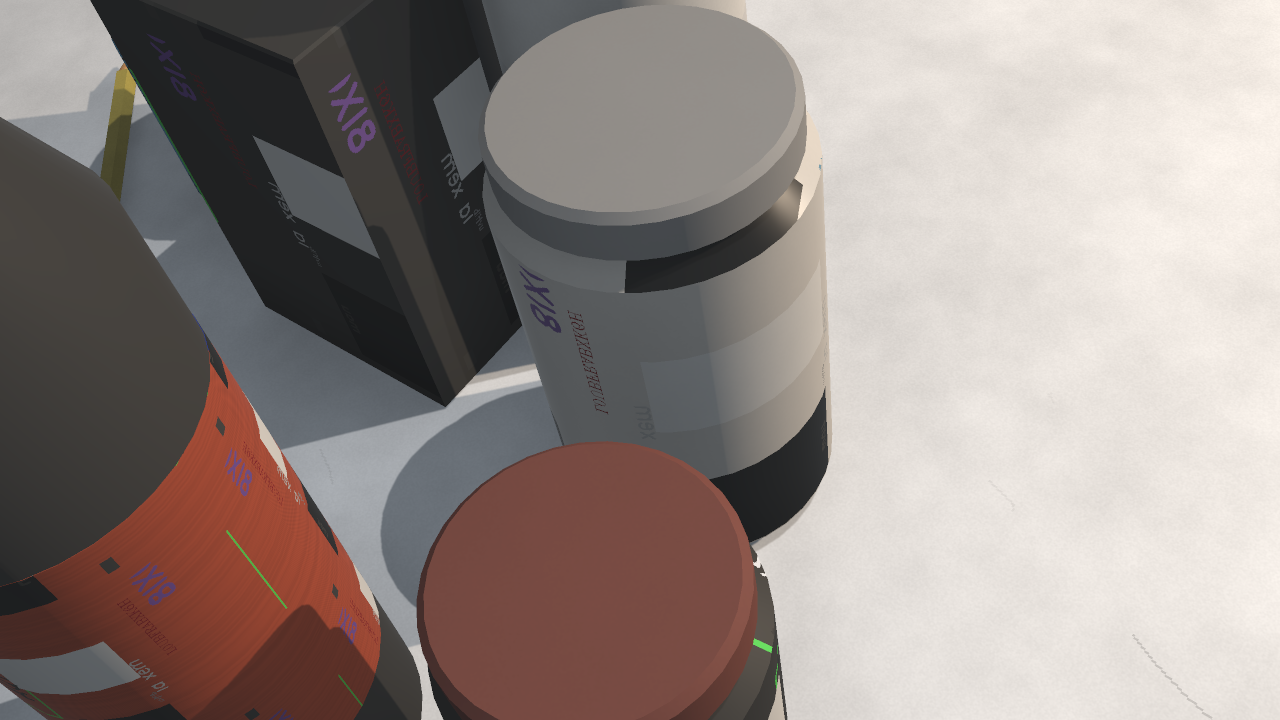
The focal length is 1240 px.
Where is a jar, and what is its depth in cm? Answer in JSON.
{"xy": [670, 245], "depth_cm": 27.0}
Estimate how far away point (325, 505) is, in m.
0.404
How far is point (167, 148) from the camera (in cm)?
53.4
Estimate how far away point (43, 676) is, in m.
0.244
